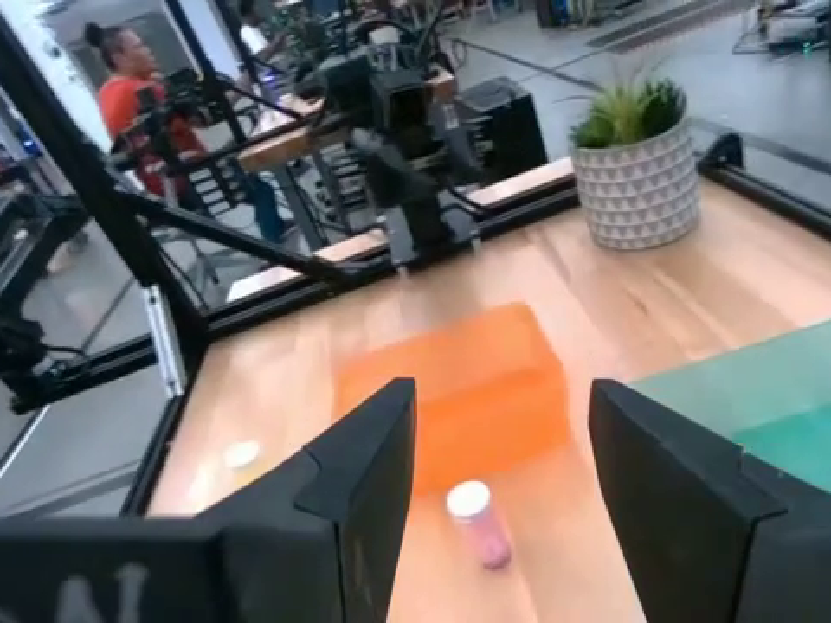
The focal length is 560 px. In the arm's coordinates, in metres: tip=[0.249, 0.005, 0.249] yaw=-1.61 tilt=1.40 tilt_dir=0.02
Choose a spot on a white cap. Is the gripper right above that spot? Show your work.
White cap: pixel (468, 495)
Where the gripper would land: below the image
Offset right in the image ≈ -0.072 m
Offset up in the image ≈ 0.162 m
Image right, in the arm's axes = (cos(yaw), sin(yaw)) = (cos(-1.61), sin(-1.61)) = (-0.039, -0.999)
Image up, in the arm's axes = (-sin(yaw), cos(yaw)) = (0.999, -0.039)
Move = offset right × image right + offset up × image up = -0.072 × (-0.039, -0.999) + 0.162 × (0.999, -0.039) = (0.165, 0.066) m
Target = tip + move = (0.249, 0.005) + (0.165, 0.066) = (0.414, 0.071) m
Length of the move = √(0.165² + 0.066²) = 0.178 m
Lined up (within 0.02 m)? 0.178 ≥ 0.02, so no
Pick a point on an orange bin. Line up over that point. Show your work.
Orange bin: pixel (483, 366)
Where the gripper would land: below the image
Offset right in the image ≈ -0.066 m
Offset up in the image ≈ 0.345 m
Image right, in the arm's axes = (cos(yaw), sin(yaw)) = (cos(-1.61), sin(-1.61)) = (-0.039, -0.999)
Image up, in the arm's axes = (-sin(yaw), cos(yaw)) = (0.999, -0.039)
Move = offset right × image right + offset up × image up = -0.066 × (-0.039, -0.999) + 0.345 × (0.999, -0.039) = (0.347, 0.052) m
Target = tip + move = (0.249, 0.005) + (0.347, 0.052) = (0.596, 0.057) m
Length of the move = √(0.347² + 0.052²) = 0.351 m
Lined up before the move (within 0.02 m)? 0.351 ≥ 0.02, so no
